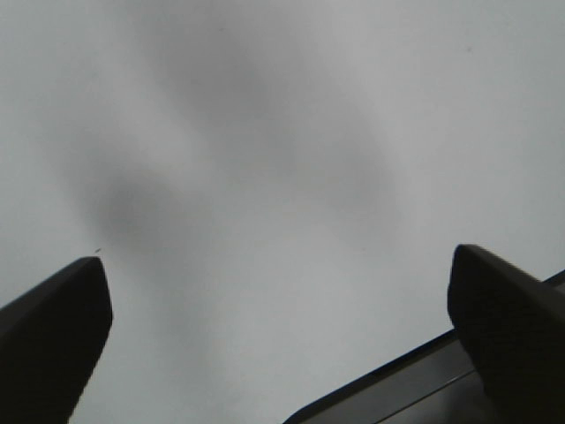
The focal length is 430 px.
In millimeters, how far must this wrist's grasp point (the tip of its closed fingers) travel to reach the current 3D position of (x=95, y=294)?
48

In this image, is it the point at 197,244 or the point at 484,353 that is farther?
the point at 197,244

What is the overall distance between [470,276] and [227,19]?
0.513ft

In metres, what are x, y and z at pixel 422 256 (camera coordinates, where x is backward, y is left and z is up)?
(-0.242, -0.078, -0.035)

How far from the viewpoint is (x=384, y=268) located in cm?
23.8

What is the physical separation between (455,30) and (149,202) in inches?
6.99

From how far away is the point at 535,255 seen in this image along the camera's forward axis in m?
0.257

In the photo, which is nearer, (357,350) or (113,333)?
(113,333)

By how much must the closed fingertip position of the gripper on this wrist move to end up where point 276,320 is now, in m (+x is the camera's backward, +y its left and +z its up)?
(-0.107, 0.002, -0.035)

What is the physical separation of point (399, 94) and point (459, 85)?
3.4 cm

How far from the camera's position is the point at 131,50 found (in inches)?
7.79

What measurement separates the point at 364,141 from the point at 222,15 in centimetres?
9.2

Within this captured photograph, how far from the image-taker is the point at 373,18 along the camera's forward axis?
21.9 centimetres

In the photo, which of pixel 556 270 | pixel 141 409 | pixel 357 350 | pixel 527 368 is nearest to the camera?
pixel 527 368

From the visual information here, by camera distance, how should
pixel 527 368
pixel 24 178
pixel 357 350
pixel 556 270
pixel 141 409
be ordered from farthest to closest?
pixel 556 270, pixel 357 350, pixel 141 409, pixel 24 178, pixel 527 368

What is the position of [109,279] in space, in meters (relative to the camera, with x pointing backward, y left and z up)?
(-0.207, 0.081, -0.041)

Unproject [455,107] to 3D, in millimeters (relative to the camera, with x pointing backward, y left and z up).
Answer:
(-233, -92, 45)

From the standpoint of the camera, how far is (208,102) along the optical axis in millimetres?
207

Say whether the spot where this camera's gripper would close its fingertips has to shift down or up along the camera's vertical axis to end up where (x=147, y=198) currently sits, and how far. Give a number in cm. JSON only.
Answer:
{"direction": "up", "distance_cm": 2.9}

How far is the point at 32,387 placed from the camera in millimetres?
84

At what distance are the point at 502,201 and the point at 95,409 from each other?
0.238 metres

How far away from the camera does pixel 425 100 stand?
8.99 inches

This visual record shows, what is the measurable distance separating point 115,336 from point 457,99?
0.211m

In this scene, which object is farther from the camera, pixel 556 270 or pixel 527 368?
pixel 556 270

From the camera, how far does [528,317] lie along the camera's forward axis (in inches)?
3.60

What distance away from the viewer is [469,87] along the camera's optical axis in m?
0.234

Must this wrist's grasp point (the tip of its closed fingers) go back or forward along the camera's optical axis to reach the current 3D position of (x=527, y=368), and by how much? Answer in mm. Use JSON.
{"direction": "back", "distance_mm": 28}
